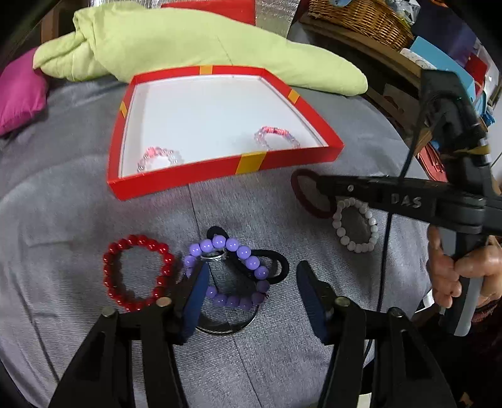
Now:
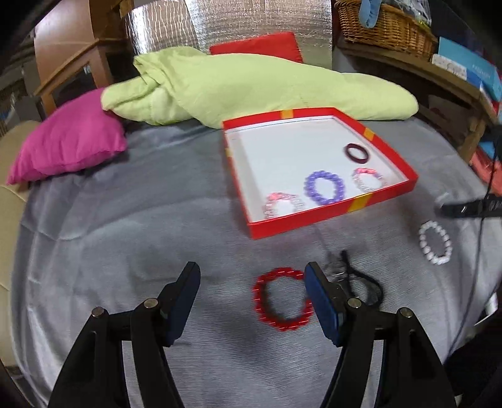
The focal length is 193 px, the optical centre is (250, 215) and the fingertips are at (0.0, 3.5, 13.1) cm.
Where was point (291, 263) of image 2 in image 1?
[150, 231]
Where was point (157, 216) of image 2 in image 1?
[46, 176]
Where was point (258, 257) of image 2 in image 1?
[117, 221]
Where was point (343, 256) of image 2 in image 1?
[213, 227]
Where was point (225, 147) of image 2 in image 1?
[123, 100]
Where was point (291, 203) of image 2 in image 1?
[168, 160]
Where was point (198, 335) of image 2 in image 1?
[59, 306]
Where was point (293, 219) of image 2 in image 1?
[162, 176]
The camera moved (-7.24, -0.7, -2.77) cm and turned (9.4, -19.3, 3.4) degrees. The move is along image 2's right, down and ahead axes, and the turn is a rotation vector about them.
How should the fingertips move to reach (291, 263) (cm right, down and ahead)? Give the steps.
In image 1: (150, 231)
Lens distortion: too large to triangulate
Depth by eye ≈ 18.8 cm
Right of the camera ≈ 4.1 cm
Down from the camera ≈ 4.9 cm
Offset = (right, down, depth) - fingertips = (4.1, 4.9, 18.8) - (0.0, 3.5, 13.1) = (4.1, 1.4, 5.7) cm
If I closed now, would that point be between the fingertips? no
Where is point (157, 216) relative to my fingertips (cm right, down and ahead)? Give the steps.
In image 1: (46, 176)
Lens distortion: too large to triangulate
Depth by eye ≈ 24.6 cm
Right of the camera ≈ -13.1 cm
Down from the camera ≈ 0.1 cm
Offset = (right, down, depth) - fingertips = (-13.1, 0.1, 24.6) - (0.0, 3.5, 13.1) = (-13.1, -3.4, 11.5) cm
If I closed now, would that point be between the fingertips? no
